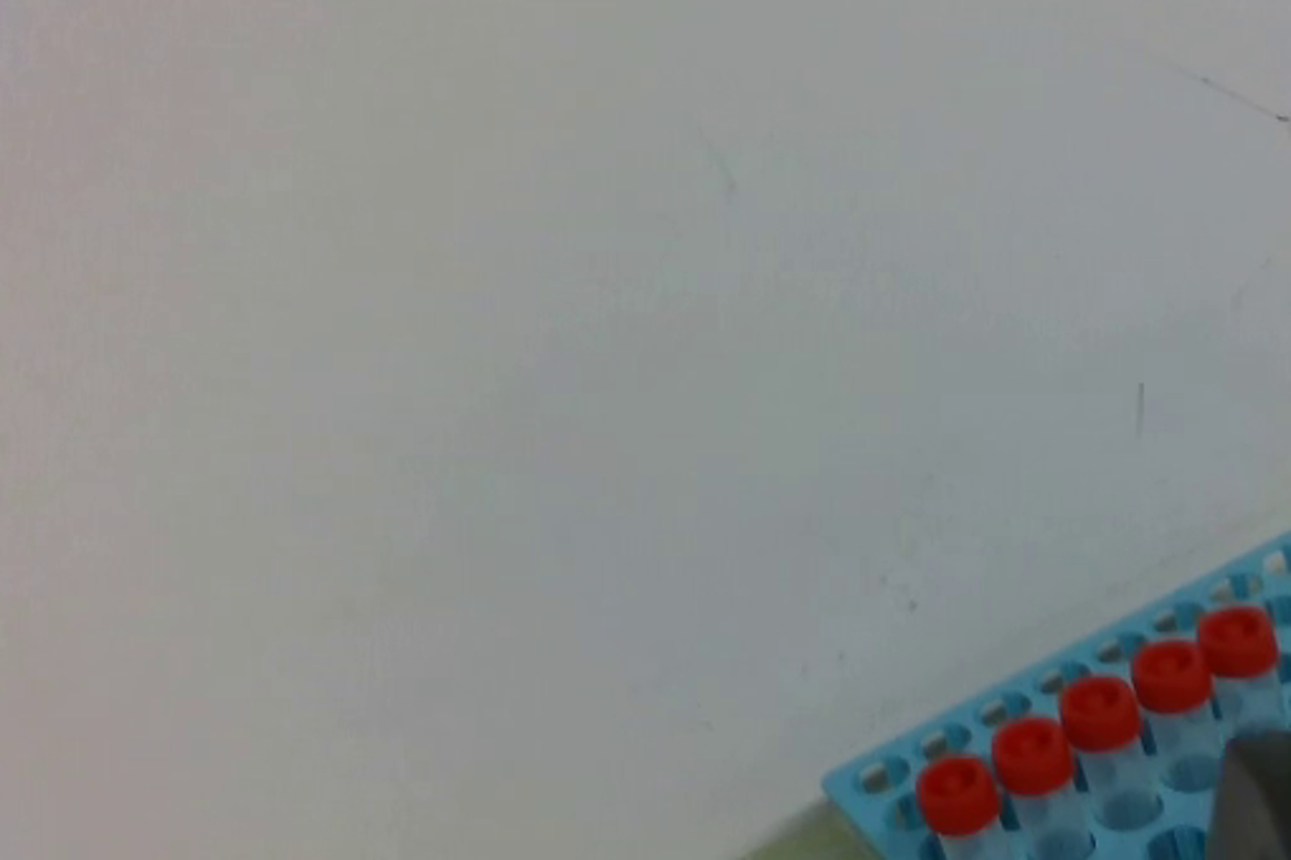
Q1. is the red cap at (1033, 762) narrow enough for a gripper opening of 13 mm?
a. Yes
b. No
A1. b.

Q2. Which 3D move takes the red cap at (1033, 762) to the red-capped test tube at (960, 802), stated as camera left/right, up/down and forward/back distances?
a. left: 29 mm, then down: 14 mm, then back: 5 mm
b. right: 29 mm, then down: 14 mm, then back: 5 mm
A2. a.

